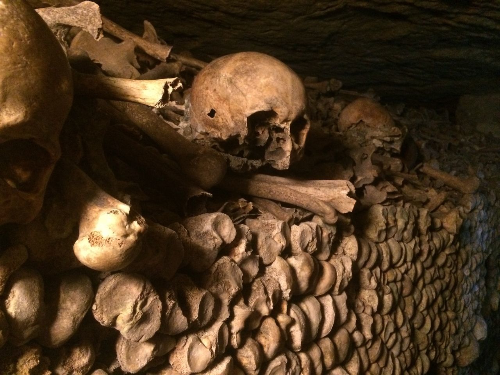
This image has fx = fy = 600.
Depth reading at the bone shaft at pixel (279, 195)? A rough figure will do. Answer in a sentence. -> The scene depth at the bone shaft at pixel (279, 195) is 795 millimeters.
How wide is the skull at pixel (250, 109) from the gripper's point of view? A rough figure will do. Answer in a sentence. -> The true width of the skull at pixel (250, 109) is 128 millimeters.
